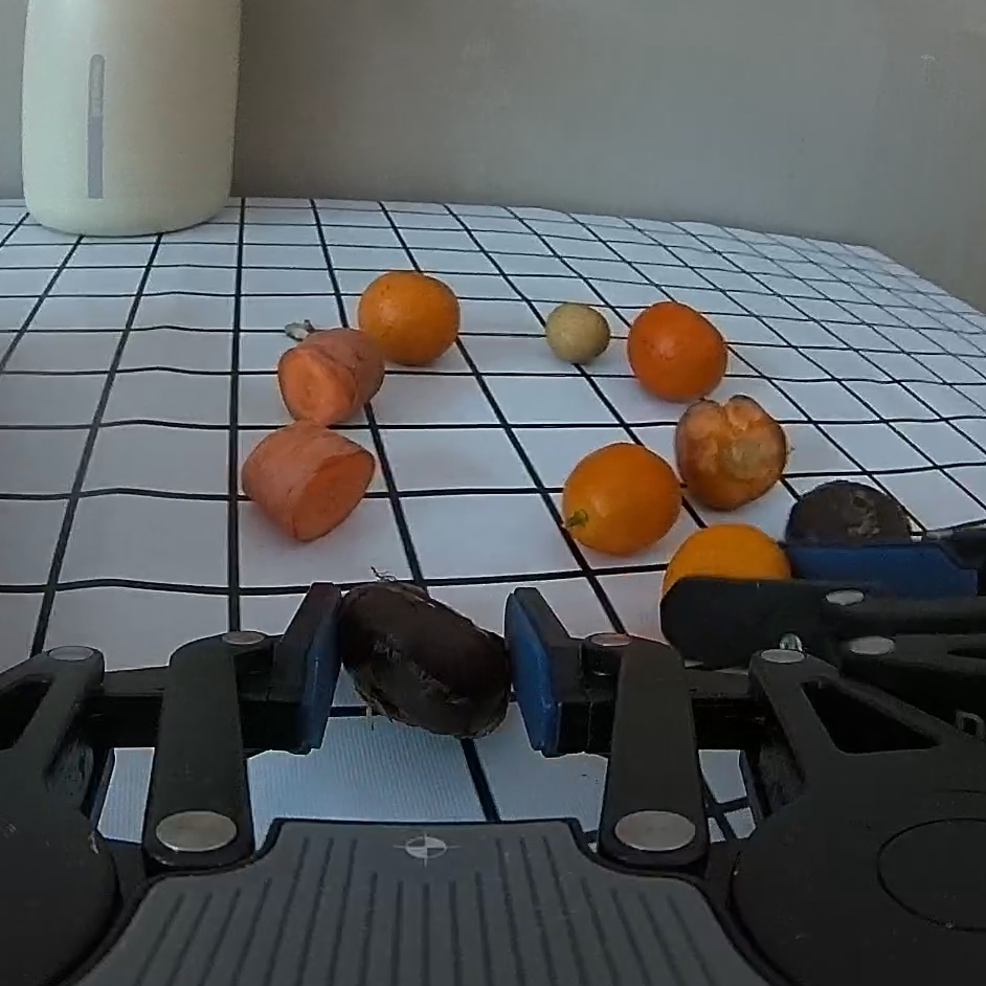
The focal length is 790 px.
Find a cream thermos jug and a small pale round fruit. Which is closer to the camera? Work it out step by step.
Cream thermos jug: pixel (135, 18), depth ≈ 36.0 cm
Small pale round fruit: pixel (577, 331), depth ≈ 32.1 cm
Comparison: 32.1 < 36.0
Answer: small pale round fruit
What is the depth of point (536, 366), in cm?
32.7
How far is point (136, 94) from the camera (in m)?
0.38
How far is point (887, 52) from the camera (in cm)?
57.2
